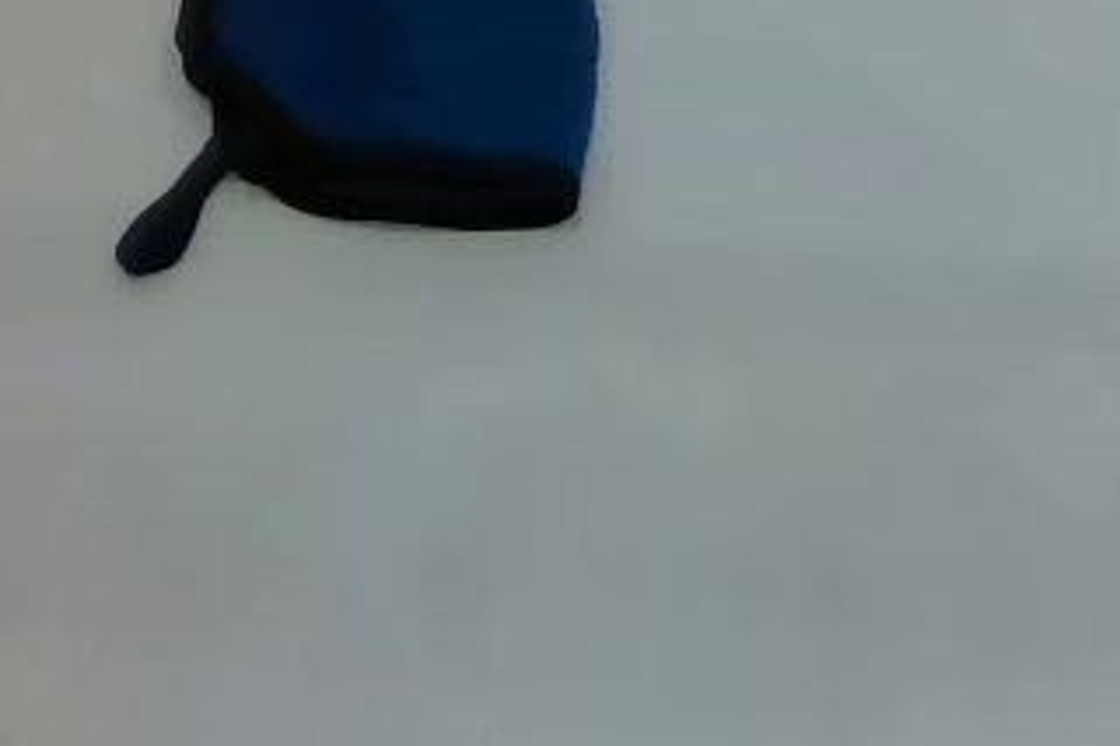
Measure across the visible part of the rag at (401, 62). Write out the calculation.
Real size ≈ 10.9 cm
Edge pixels: (181, 46), (597, 78)
Size in the image = √((597 − 181)² + (78 − 46)²) = 417 px
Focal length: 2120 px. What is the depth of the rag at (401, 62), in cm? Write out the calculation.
Depth = focal length × real size ÷ size in the image = 2120 × 10.9 ÷ 417 = 55.4 cm
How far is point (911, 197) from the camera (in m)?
0.548
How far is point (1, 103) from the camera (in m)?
0.553
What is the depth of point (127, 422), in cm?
51.2
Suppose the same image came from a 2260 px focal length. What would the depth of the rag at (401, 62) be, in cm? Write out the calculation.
Depth = focal length × real size ÷ size in the image = 2260 × 10.9 ÷ 417 = 59.1 cm
